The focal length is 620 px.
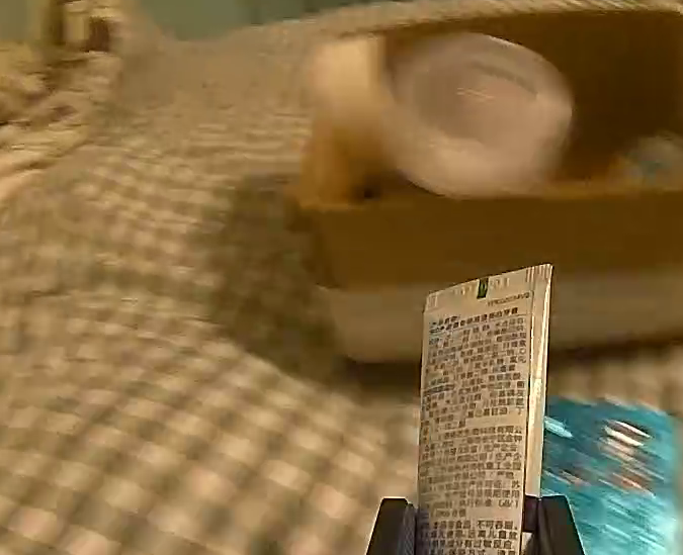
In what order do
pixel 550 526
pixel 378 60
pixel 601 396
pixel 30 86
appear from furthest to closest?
pixel 30 86
pixel 378 60
pixel 601 396
pixel 550 526

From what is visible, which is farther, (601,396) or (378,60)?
(378,60)

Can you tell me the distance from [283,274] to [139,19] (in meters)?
0.525

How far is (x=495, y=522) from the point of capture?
3.96 inches

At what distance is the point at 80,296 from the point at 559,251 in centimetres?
23.6

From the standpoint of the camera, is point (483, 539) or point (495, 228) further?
point (495, 228)

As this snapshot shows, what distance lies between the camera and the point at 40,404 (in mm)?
209

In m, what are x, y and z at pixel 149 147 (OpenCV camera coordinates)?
(-0.150, -0.101, 0.458)

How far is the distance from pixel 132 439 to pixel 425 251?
129mm

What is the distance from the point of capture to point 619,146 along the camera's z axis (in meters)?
0.394

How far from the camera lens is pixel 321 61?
0.300m

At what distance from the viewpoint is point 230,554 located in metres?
0.166

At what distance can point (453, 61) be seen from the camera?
0.221 m

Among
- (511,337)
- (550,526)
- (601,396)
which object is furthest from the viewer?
(601,396)

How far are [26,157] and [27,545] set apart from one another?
1.240 ft

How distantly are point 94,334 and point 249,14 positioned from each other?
5.220ft

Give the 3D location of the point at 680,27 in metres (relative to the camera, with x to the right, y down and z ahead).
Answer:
(0.200, -0.164, 0.325)

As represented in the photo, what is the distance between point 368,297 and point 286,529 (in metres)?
0.107

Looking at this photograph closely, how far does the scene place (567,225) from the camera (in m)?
0.226

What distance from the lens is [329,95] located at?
29.0 centimetres

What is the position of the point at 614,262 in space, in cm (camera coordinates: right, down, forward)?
(11.0, -0.8, 23.7)

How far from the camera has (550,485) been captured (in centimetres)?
22.8
